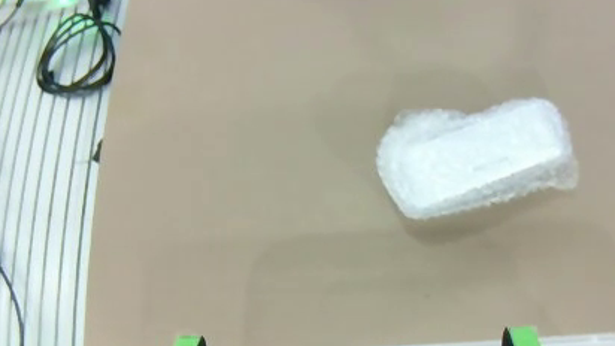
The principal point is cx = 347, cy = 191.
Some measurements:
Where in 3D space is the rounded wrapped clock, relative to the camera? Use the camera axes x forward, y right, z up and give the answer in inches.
(16.1, 4.0, 1.0)
